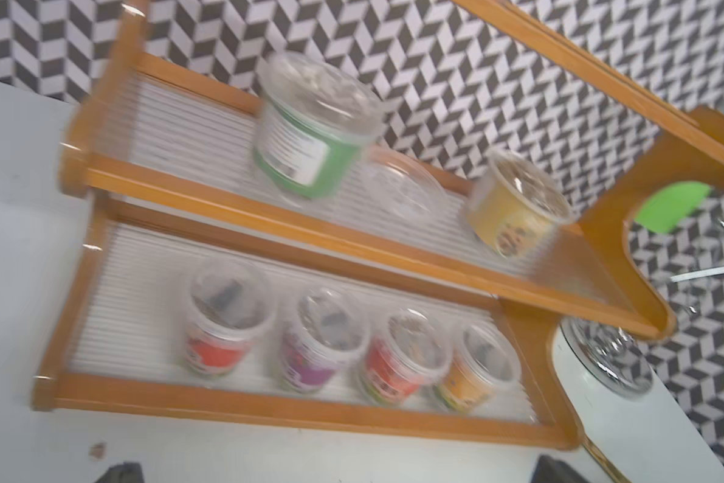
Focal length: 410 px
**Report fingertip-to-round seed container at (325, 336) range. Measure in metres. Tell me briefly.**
Roughly 0.215 m.

